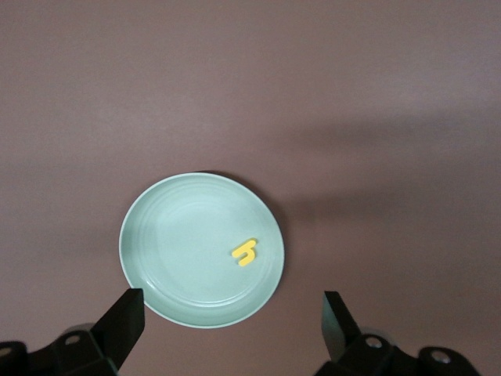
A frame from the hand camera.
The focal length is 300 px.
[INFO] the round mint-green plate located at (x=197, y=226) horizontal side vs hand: left
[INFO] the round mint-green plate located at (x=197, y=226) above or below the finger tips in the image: above
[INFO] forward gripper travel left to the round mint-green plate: 21.6 centimeters
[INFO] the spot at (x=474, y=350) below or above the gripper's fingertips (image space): below
